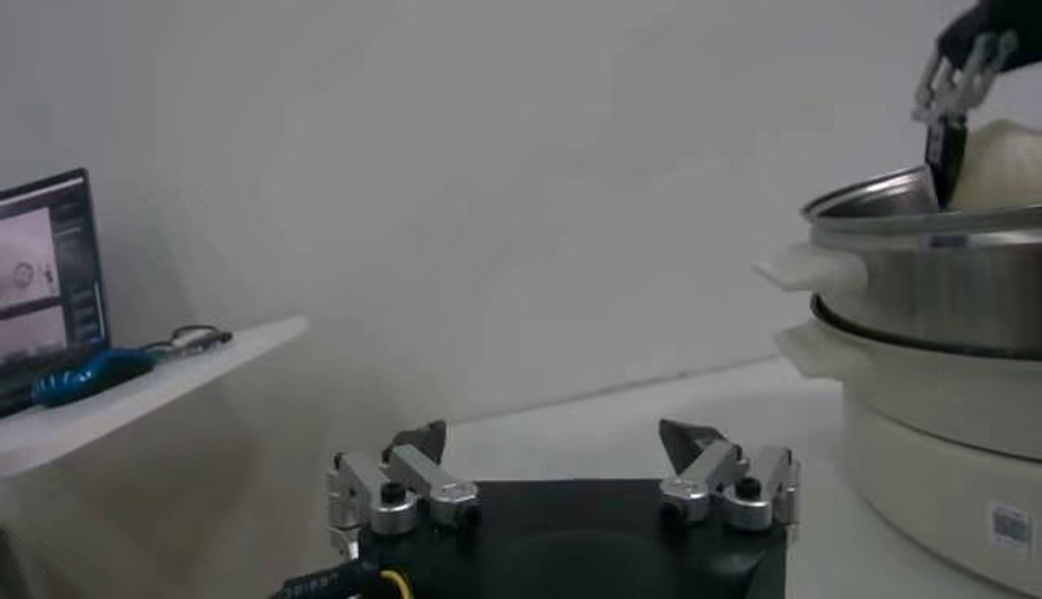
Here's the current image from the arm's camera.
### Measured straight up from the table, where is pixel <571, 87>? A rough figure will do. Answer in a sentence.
It's 39 centimeters up.

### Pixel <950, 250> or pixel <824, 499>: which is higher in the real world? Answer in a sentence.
Pixel <950, 250> is higher.

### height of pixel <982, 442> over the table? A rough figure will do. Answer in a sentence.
It's 10 centimeters up.

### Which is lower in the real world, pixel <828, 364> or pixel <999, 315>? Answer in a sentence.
It's pixel <828, 364>.

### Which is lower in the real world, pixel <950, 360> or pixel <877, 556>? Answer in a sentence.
It's pixel <877, 556>.

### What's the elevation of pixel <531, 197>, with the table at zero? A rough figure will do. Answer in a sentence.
Its height is 27 centimeters.

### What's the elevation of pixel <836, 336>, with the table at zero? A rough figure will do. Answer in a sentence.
Its height is 15 centimeters.

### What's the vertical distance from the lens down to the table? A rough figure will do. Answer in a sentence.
It's 28 centimeters up.

